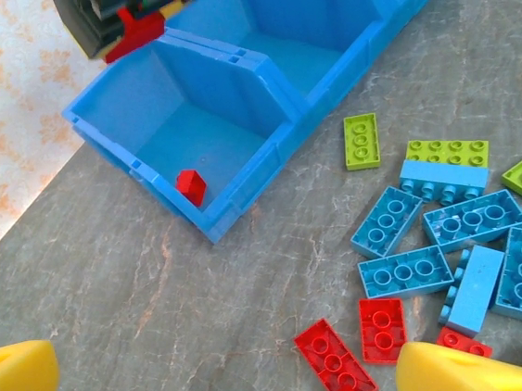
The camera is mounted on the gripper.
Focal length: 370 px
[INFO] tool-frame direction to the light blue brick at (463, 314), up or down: Down.
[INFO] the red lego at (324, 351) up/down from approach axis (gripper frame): 143 mm down.
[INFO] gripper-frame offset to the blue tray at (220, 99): 8 mm left, then 15 mm up, then 393 mm forward.
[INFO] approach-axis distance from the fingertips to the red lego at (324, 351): 145 mm.
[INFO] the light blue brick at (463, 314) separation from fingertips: 234 mm.
